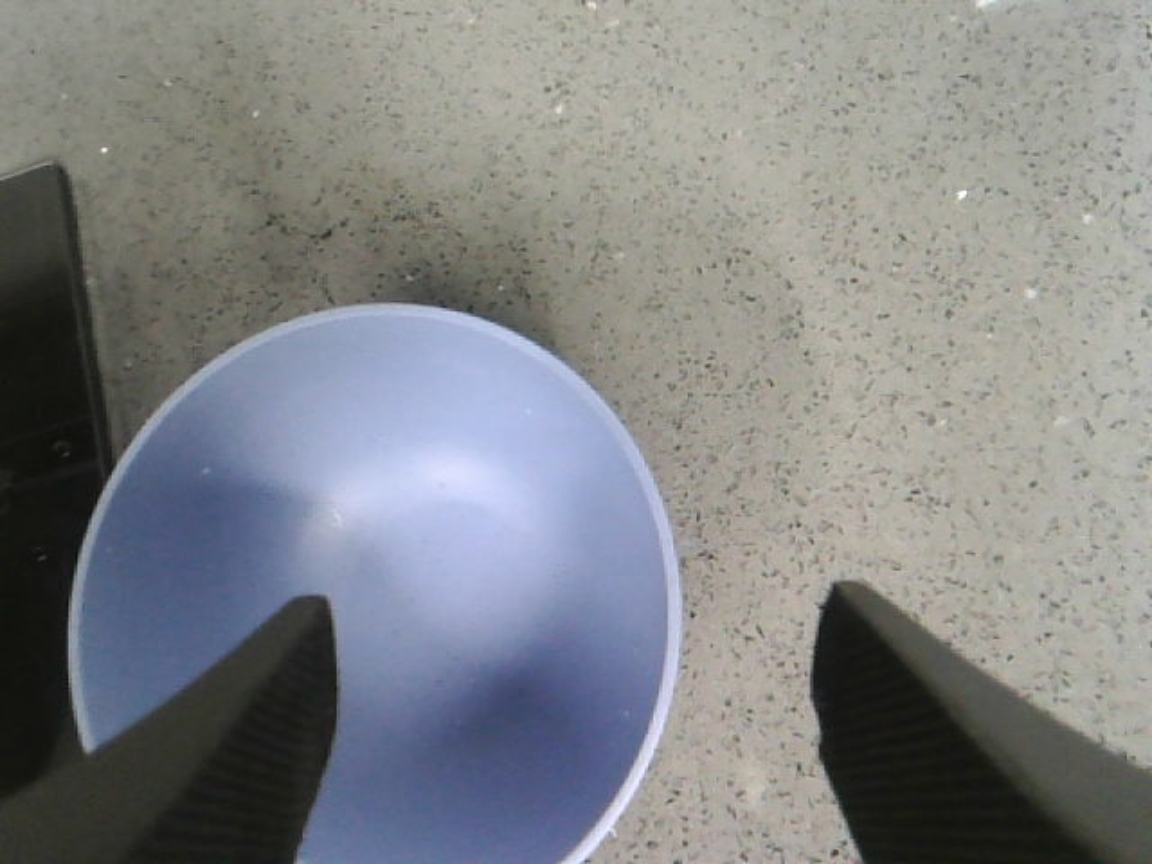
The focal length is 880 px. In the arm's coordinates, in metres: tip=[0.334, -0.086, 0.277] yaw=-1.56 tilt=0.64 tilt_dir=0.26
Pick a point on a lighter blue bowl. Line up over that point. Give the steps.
Lighter blue bowl: at (405, 463)
Going straight down, the gripper lands at: (655, 647)
Error right in the image ≈ -0.081 m
Error up in the image ≈ 0.058 m
Image right, in the arm's axes = (cos(yaw), sin(yaw)) = (cos(-1.56), sin(-1.56)) = (0.011, -1.000)
Image up, in the arm's axes = (-sin(yaw), cos(yaw)) = (1.000, 0.011)
Move = error right × image right + error up × image up = -0.081 × (0.011, -1.000) + 0.058 × (1.000, 0.011) = (0.057, 0.082) m
Goal = tip + move = (0.334, -0.086) + (0.057, 0.082) = (0.391, -0.004) m
Distance to move = √(0.057² + 0.082²) = 0.100 m
Lined up before moving (within 0.02 m)? 0.100 ≥ 0.02, so no
